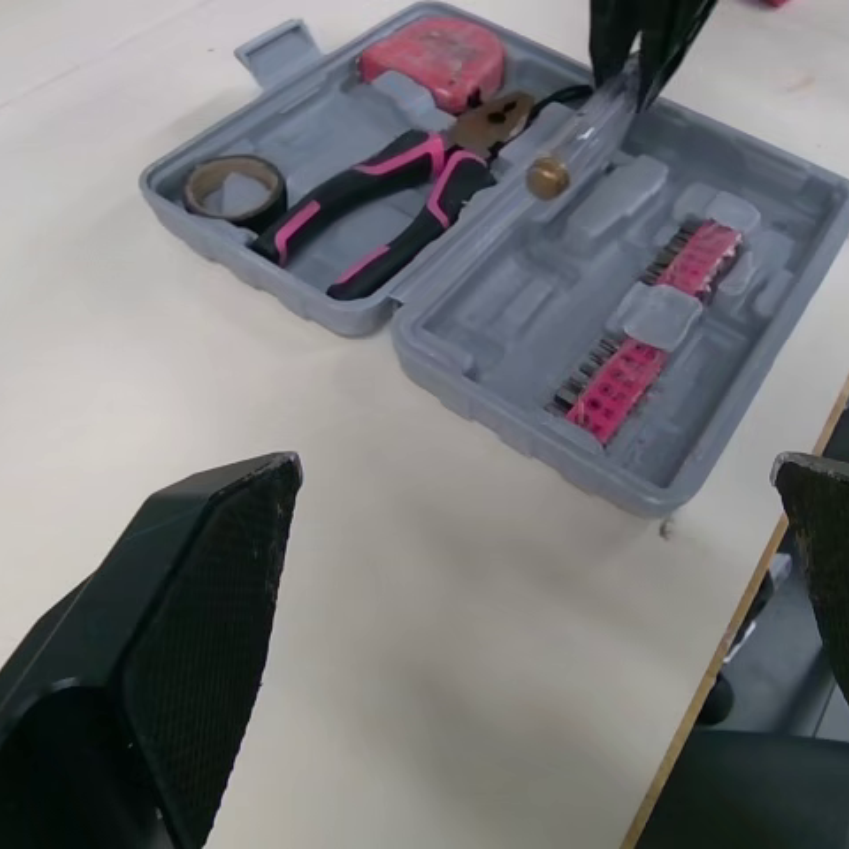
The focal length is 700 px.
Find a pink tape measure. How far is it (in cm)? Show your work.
Pixel: (428, 52)
Edge pixels: (383, 39), (501, 82)
Size in the image = sqrt((501 - 383)^2 + (82 - 39)^2) = 126 px
Actual size: about 6.5 cm
Distance = focal length * actual size / size in the image = 700 * 6.5 / 126 = 36.1 cm
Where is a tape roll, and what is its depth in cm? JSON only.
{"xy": [241, 183], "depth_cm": 29.9}
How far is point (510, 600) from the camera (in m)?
0.214
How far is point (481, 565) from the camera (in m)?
0.219
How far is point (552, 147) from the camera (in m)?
0.302
